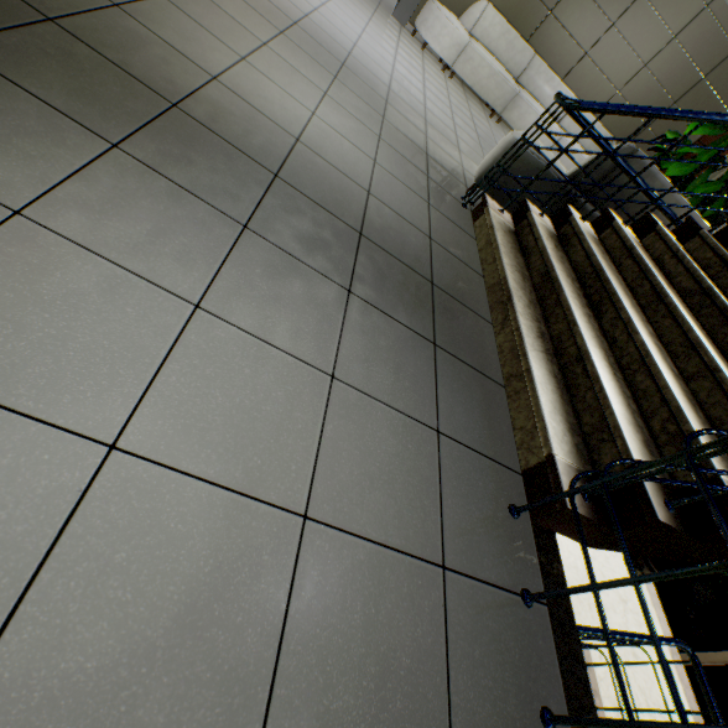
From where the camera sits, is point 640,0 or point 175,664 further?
point 640,0

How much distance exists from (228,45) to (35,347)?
7.88 feet

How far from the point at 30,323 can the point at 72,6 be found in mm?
1681

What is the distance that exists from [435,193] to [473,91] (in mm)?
6334

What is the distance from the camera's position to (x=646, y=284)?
8.92 feet

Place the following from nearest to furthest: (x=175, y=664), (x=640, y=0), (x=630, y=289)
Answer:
(x=175, y=664)
(x=630, y=289)
(x=640, y=0)

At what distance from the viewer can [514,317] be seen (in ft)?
7.46

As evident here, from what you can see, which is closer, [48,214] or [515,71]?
[48,214]

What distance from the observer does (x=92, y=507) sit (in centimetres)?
80

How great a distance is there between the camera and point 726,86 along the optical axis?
7427 millimetres

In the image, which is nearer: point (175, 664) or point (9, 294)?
point (175, 664)

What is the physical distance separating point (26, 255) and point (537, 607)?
189 centimetres

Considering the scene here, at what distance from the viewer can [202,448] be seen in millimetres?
998

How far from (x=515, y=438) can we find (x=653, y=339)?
1.19 m

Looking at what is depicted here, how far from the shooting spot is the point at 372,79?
3.89 meters

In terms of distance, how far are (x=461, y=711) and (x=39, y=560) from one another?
1055 millimetres

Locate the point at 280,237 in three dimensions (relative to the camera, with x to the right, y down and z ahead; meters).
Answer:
(-0.35, -0.54, 1.66)

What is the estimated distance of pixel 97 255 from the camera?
1.10 metres

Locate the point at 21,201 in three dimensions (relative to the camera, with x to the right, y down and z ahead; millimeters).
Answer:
(-936, -446, 1055)

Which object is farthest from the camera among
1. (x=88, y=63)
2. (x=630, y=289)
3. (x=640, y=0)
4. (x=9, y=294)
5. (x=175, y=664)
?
(x=640, y=0)

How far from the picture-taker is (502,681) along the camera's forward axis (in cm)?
116

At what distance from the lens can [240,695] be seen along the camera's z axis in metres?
0.79

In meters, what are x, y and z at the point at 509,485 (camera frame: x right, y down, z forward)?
(0.61, 0.51, 1.68)
